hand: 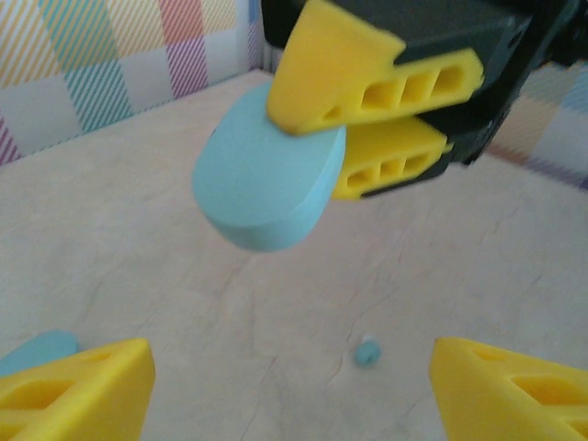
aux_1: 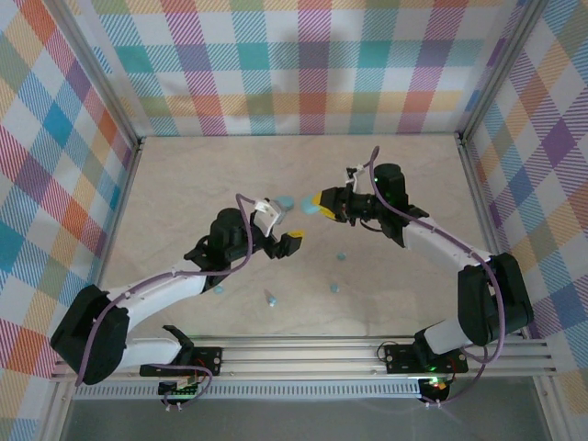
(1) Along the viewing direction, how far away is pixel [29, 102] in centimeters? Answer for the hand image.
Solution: 46.3 cm.
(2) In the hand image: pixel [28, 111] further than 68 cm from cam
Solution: No.
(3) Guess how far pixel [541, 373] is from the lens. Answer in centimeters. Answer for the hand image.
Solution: 6.6 cm.
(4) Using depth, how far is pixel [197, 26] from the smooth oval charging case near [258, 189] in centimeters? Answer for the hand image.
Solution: 64.3 cm.
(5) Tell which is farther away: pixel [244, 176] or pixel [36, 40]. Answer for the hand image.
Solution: Pixel [36, 40].
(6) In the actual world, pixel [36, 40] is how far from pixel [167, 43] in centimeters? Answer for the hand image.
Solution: 20.0 cm.
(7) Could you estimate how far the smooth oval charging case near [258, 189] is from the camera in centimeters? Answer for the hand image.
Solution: 10.2 cm.
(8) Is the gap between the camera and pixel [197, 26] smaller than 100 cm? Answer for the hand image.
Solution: Yes.
